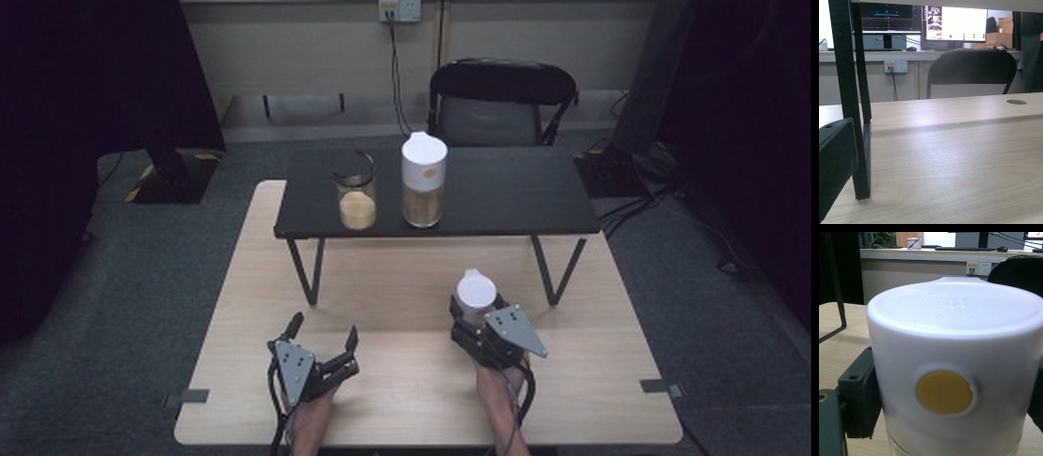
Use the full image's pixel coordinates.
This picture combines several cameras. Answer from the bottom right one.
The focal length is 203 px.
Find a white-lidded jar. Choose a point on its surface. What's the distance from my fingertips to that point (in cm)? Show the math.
Where the fingertips would meet: pixel (947, 355), depth ≈ 11.2 cm
White-lidded jar: pixel (958, 358), depth ≈ 5.3 cm
Forward = object depth - fingertip depth = 5.3 - 11.2 = -5.9 cm
Right of the fingertips ≈ -0.2 cm
Down from the fingertips ≈ -0.3 cm
Distance = sqrt(forward^2 + right^2 + down^2) = sqrt((-5.9)^2 + (-0.2)^2 + (-0.3)^2) = 5.9 cm
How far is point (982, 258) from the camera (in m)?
1.36
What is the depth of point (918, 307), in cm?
6.6
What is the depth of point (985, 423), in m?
0.06
